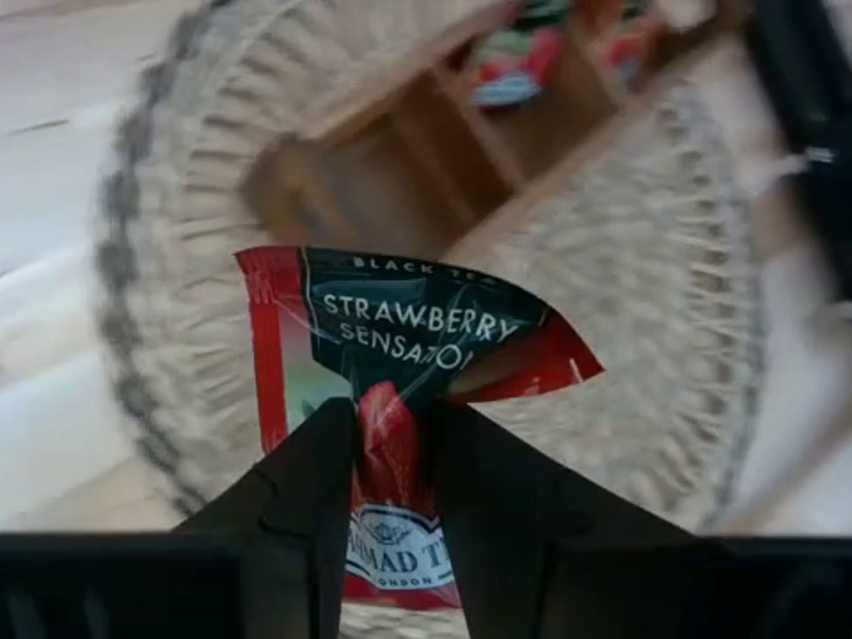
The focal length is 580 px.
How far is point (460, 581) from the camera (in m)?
0.086
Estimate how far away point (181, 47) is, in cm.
23.9
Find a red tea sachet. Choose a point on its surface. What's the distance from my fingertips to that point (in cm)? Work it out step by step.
Where the fingertips would meet: pixel (396, 424), depth ≈ 11.0 cm
Red tea sachet: pixel (377, 325), depth ≈ 10.0 cm
Ahead = object depth - fingertip depth = 10.0 - 11.0 = -1.0 cm
Right of the fingertips ≈ -0.4 cm
Down from the fingertips ≈ -1.9 cm
Total distance = sqrt(ahead^2 + right^2 + down^2) = sqrt((-1.0)^2 + (-0.4)^2 + (-1.9)^2) = 2.2 cm
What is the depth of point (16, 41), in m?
0.220
